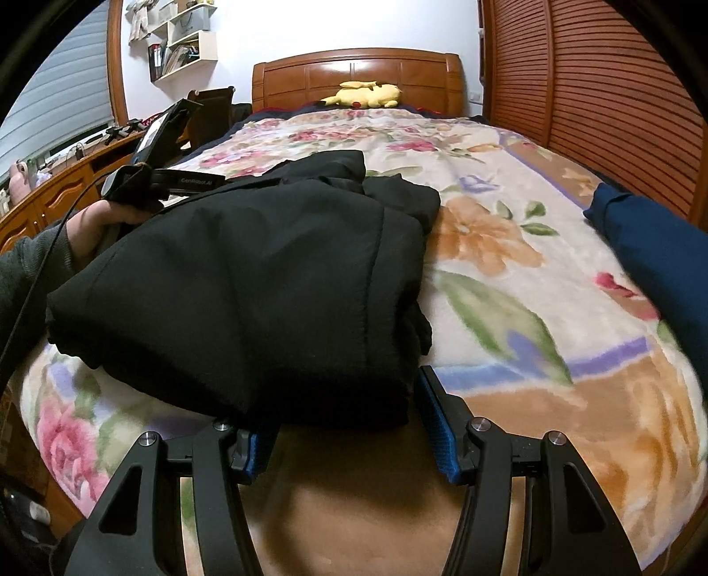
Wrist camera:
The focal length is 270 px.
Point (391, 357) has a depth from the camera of 0.082 m.
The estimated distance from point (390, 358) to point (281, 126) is 1.438 m.
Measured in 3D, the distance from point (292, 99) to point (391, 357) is 1.919 m.
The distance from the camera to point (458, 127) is 0.697 m.
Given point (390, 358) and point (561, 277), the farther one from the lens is point (561, 277).
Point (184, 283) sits 0.083 m from the camera.
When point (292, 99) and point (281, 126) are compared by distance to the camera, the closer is point (281, 126).
